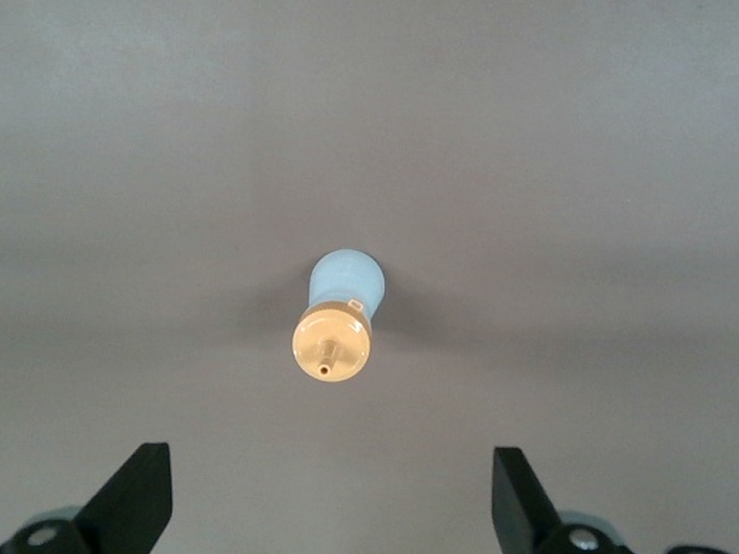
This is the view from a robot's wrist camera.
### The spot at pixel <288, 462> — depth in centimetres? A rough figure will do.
58 cm from the camera.

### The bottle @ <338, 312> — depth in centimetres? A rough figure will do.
36 cm from the camera.

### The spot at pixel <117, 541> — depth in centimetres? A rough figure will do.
12 cm from the camera.

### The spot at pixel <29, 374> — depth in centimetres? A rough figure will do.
56 cm from the camera.

